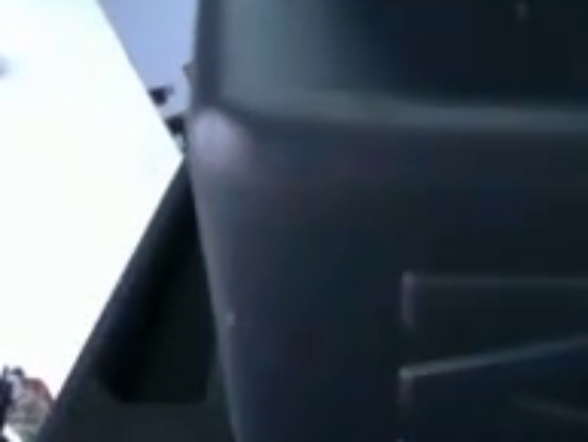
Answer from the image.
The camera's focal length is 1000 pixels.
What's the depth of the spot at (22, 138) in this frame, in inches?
around 122.0 inches
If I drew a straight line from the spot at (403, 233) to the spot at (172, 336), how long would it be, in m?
around 0.043 meters
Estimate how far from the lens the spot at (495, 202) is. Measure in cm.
around 4.8 centimeters
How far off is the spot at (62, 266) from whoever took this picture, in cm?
around 318.6 centimeters
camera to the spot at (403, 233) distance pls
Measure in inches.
around 2.0 inches
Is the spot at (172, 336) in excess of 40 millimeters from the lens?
yes
